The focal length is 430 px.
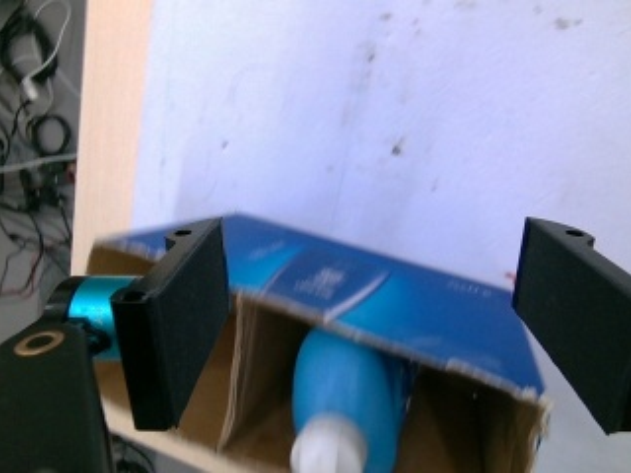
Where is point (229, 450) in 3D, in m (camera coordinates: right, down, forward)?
(-0.050, 0.125, 0.252)

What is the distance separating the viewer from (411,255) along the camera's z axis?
34.9cm

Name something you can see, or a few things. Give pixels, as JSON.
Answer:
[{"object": "white cap", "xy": [330, 456]}]

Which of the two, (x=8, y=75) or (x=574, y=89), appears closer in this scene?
(x=574, y=89)

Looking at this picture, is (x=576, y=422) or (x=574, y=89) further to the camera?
(x=576, y=422)

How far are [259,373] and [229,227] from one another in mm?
121

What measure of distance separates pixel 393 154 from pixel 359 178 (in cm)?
3.3

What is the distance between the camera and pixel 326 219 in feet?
1.20

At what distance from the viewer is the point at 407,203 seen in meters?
0.34

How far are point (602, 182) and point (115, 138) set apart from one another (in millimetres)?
435

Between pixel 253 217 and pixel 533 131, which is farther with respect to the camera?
pixel 253 217

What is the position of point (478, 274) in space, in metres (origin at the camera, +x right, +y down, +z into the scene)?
(0.130, 0.031, 0.335)

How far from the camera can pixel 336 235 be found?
36.7 centimetres

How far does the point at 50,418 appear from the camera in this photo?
5.3cm

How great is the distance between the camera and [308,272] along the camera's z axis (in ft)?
0.85

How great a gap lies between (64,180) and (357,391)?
1.29 m

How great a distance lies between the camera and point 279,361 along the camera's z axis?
0.29 m

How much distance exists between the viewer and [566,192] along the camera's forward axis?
306 mm
